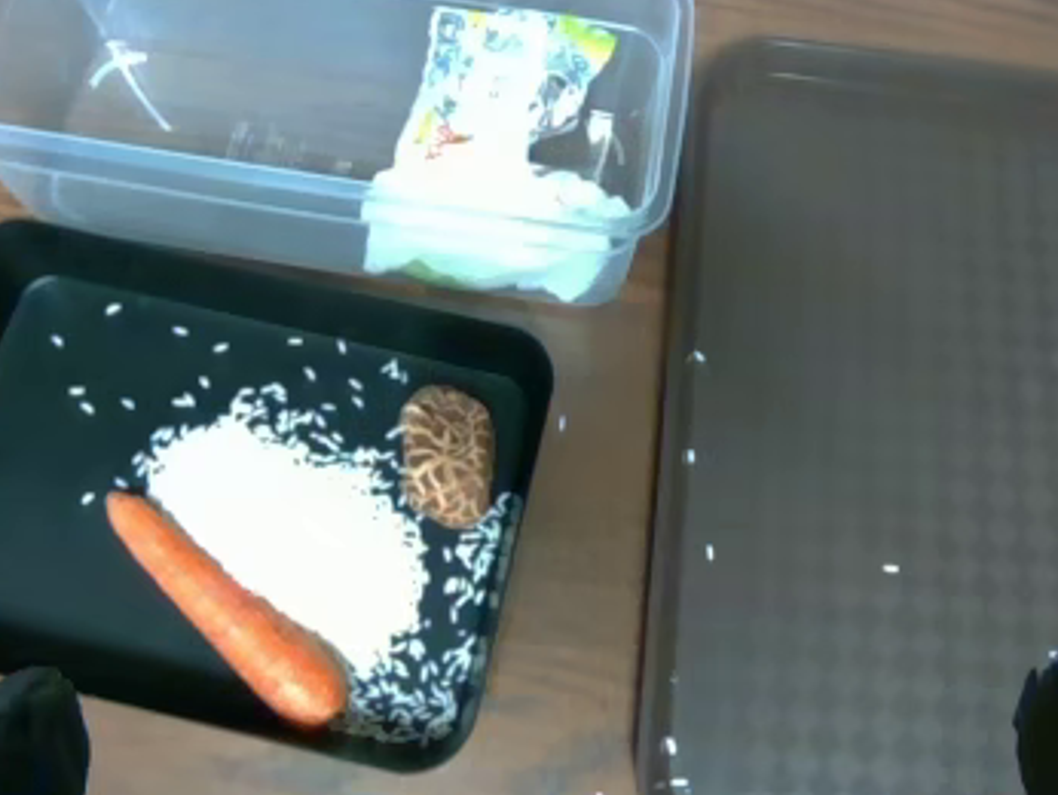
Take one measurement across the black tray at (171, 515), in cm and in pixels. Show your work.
Actual size: about 19.0 cm
Edge pixels: (126, 701), (232, 268)
Apparent size = sqrt((232 - 126)^2 + (701 - 268)^2) = 446 px
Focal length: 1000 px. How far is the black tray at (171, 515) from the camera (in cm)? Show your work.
Distance from the camera = focal length * actual size / apparent size = 1000 * 19.0 / 446 = 42.6 cm
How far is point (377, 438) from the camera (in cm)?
45.0
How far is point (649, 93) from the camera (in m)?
0.43
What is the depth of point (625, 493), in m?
0.45
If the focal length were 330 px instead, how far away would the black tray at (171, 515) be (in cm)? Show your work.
Distance from the camera = focal length * actual size / apparent size = 330 * 19.0 / 446 = 14.1 cm
